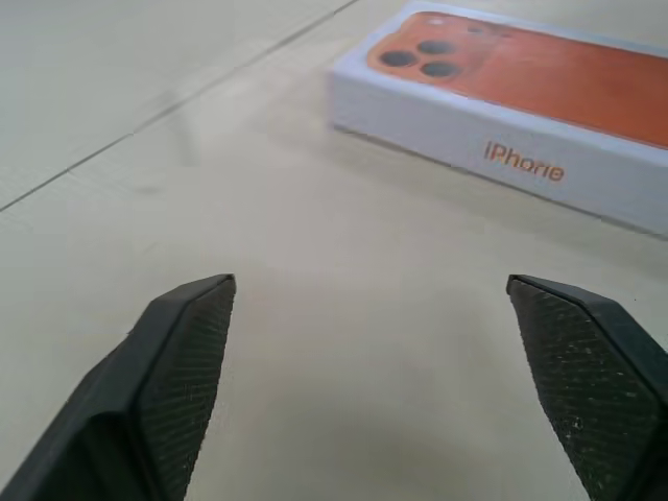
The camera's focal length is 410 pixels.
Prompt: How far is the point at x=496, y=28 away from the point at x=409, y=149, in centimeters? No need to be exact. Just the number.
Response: 9

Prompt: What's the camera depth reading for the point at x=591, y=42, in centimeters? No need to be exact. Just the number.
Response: 21

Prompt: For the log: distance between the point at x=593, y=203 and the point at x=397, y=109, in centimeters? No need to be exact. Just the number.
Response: 9

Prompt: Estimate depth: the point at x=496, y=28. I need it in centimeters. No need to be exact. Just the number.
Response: 22

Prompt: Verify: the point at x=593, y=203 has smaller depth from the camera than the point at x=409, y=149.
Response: yep

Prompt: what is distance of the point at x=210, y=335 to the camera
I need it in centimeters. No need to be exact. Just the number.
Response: 8

